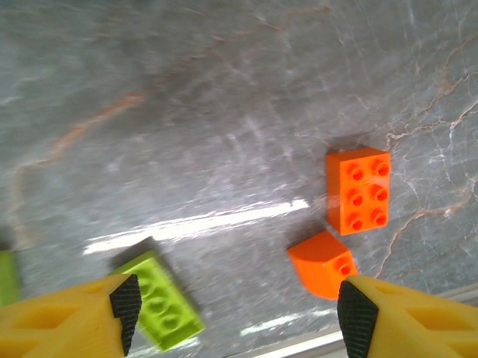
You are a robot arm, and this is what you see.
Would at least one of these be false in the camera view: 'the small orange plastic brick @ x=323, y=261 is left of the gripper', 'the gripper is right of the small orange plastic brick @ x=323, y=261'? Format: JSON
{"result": "yes"}

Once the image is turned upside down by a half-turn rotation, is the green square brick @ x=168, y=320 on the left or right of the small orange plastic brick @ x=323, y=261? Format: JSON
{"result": "right"}

